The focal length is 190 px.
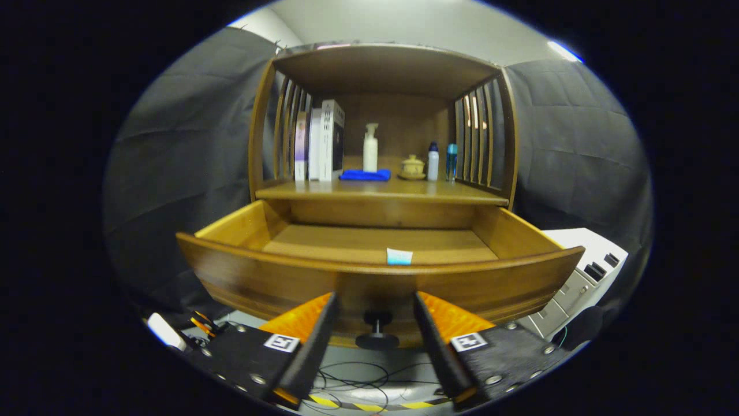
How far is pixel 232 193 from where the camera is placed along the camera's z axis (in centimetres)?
76.0

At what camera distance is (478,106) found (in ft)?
1.271

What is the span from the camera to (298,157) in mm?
494

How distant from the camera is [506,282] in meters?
0.126

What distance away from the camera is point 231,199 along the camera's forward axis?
0.755 m

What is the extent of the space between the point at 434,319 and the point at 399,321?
6.5 cm

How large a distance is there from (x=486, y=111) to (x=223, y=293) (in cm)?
66.5

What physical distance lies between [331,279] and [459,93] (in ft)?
2.298

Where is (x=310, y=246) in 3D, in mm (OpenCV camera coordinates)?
(-131, 73, 370)

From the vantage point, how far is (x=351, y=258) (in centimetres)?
33.7

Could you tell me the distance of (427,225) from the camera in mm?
470

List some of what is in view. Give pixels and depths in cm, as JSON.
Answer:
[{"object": "wooden countertop", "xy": [324, 190], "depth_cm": 36.5}, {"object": "small lidded pot", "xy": [412, 167], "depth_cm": 54.2}, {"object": "folded blue cloth", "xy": [364, 174], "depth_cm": 52.3}, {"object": "white pump bottle", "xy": [370, 148], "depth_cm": 53.4}]

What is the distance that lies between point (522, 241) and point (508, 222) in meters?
0.059

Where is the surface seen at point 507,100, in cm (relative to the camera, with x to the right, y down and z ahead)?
(29.0, -28.6, 25.2)

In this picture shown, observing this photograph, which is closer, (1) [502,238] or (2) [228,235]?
(2) [228,235]

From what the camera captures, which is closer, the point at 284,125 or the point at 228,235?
the point at 228,235

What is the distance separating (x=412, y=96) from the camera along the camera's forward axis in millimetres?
551

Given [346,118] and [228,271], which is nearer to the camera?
[228,271]
